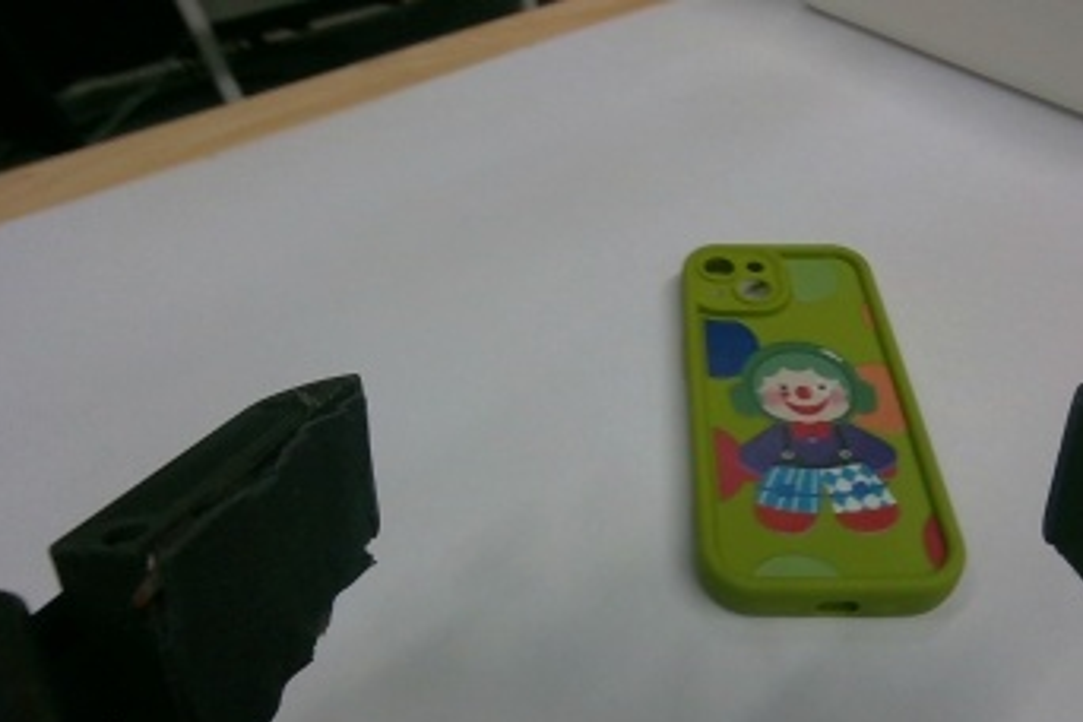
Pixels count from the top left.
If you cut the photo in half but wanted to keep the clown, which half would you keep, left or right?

right

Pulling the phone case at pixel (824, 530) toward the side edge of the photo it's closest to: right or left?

right

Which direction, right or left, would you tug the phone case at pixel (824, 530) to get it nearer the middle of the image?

left

